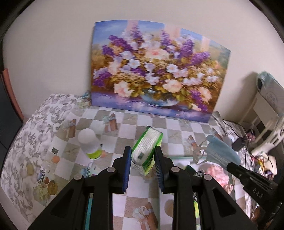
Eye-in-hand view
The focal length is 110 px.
Give me the range from the camera to the white-capped yellow-green bottle near 90,143. (Unit: inches) Tell me briefly.
=> Depth: 9.8 inches.
Say which is more distant from the camera: the green tissue pack near 147,146 or the flower painting near 156,70. Tell me briefly.
=> The flower painting, by depth.
Is the surface at 127,34 or the surface at 134,197 the nearer one? Tell me briefly.
=> That's the surface at 134,197.
For this image, determine the depth of the surface at 51,104. (Unit: inches) Tell me briefly.
=> I'd estimate 18.4 inches.
Tell me if the surface at 211,125 is nearer to the camera than 8.8 inches. True or false?
=> false
